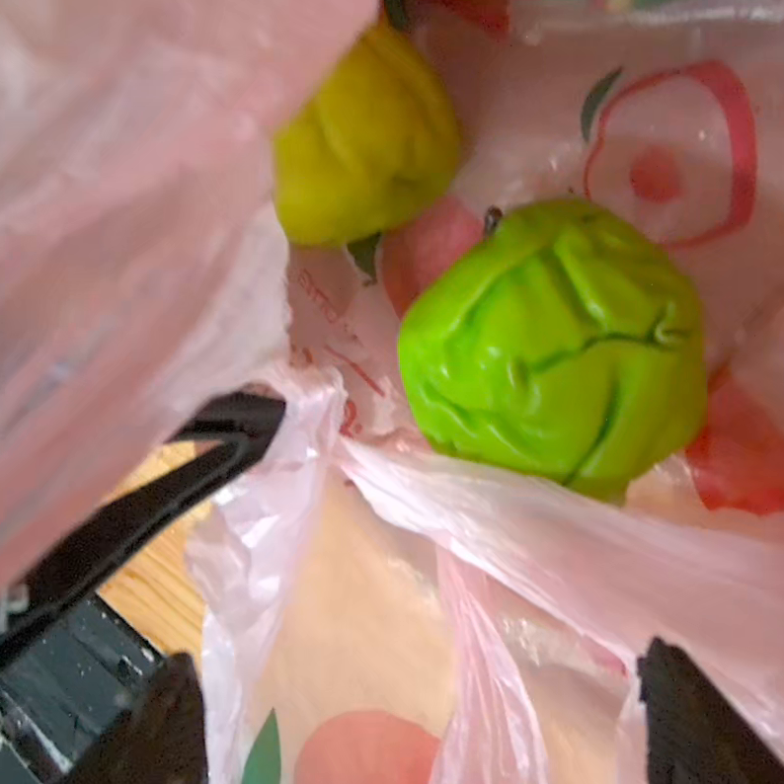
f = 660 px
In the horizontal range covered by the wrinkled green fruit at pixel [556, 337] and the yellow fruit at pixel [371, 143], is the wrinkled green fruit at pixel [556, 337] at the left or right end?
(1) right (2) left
(1)
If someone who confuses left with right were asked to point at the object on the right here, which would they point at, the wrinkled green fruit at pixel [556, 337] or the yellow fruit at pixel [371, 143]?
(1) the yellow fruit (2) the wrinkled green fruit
(1)
